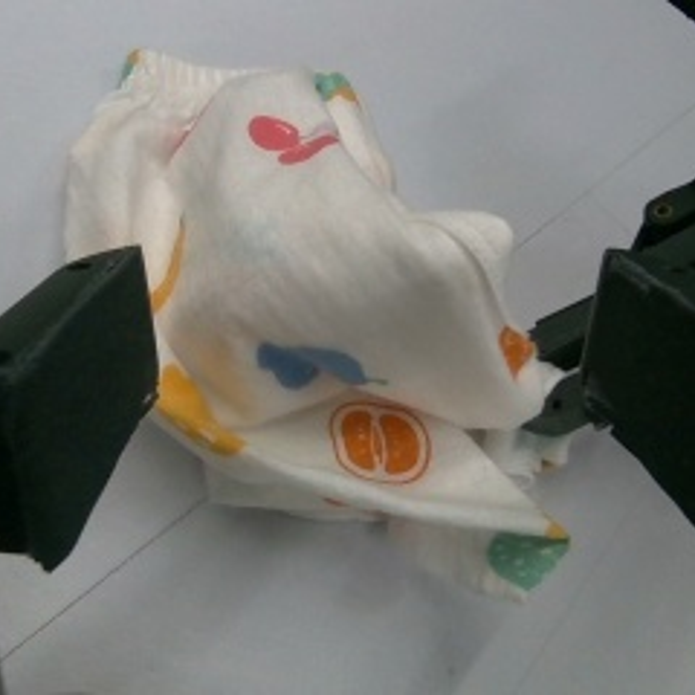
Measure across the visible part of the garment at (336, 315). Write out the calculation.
Actual size: about 7.5 cm
Edge pixels: (203, 465), (429, 212)
Size in pixels = sqrt((429 - 203)^2 + (465 - 212)^2) = 339 px
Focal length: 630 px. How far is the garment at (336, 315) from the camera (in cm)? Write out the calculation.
Depth = focal length * actual size / size in pixels = 630 * 7.5 / 339 = 13.9 cm
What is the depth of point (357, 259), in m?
0.129
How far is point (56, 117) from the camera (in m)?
0.214
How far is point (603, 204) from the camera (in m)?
0.289
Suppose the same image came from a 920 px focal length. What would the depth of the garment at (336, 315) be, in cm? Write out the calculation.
Depth = focal length * actual size / size in pixels = 920 * 7.5 / 339 = 20.4 cm
